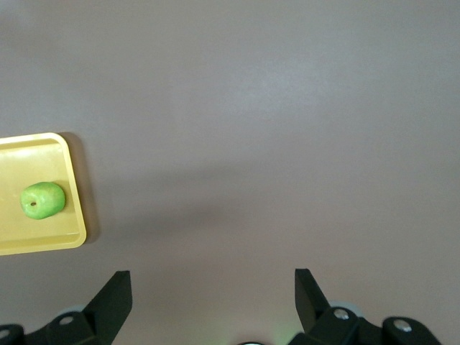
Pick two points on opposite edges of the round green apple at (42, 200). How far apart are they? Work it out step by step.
Real size ~ 7.5 cm
Edge pixels: (37, 183), (48, 216)
Size in pixels = sqrt((48 - 37)**2 + (216 - 183)**2) = 35 px
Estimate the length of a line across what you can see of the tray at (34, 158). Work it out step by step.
Real size ~ 26.4 cm
Edge pixels: (32, 135), (43, 250)
Size in pixels = sqrt((43 - 32)**2 + (250 - 135)**2) = 116 px
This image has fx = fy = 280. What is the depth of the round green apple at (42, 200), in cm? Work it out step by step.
Distance = focal length * real size / size in pixels = 280 * 7.5 / 35 = 60.0 cm
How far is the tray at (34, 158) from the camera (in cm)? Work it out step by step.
Distance = focal length * real size / size in pixels = 280 * 26.4 / 116 = 63.7 cm
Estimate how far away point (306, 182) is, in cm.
62.0
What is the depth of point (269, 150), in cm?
61.0
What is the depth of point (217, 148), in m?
0.612
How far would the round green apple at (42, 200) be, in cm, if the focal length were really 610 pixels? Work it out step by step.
Distance = focal length * real size / size in pixels = 610 * 7.5 / 35 = 130.7 cm
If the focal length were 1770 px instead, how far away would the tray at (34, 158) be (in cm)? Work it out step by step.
Distance = focal length * real size / size in pixels = 1770 * 26.4 / 116 = 402.8 cm
